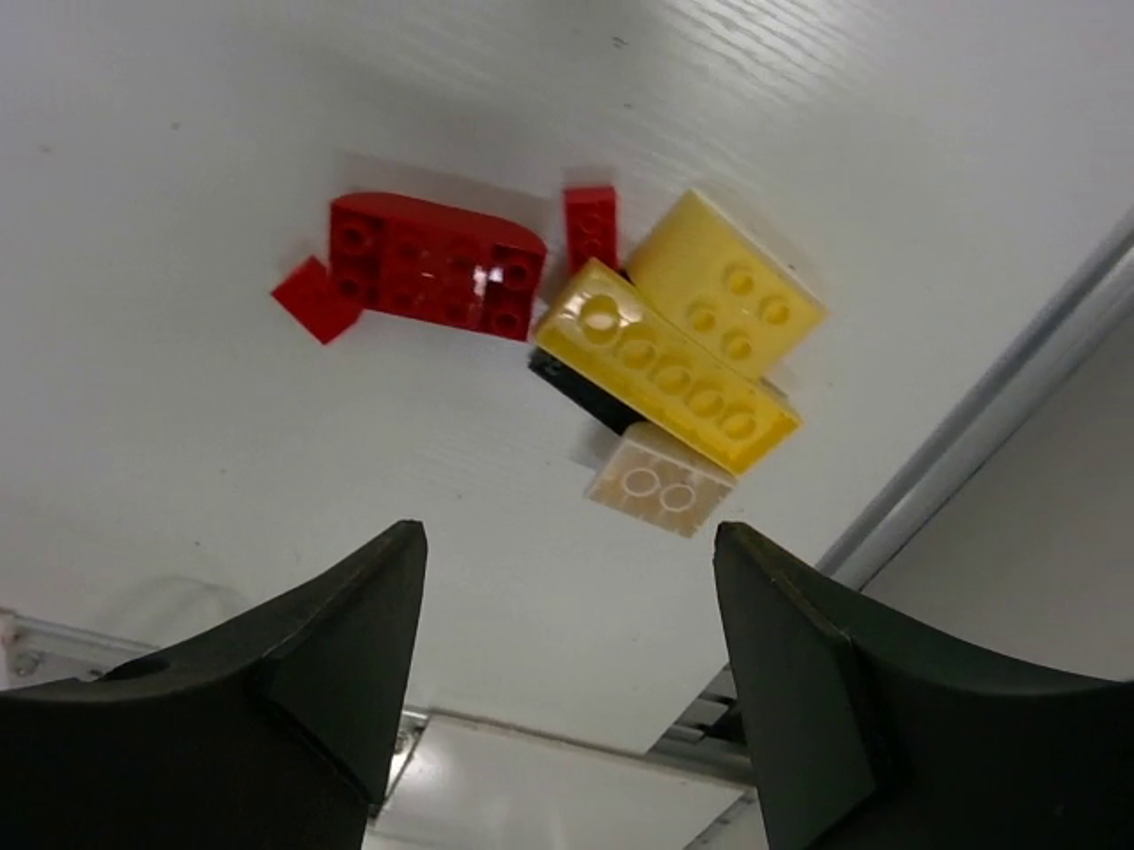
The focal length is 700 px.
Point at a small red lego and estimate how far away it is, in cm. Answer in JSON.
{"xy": [592, 204], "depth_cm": 20.5}
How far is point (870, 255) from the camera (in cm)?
22.4
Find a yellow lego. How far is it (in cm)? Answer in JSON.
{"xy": [599, 328], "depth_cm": 21.8}
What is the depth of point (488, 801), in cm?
42.1
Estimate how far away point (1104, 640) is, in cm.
26.0
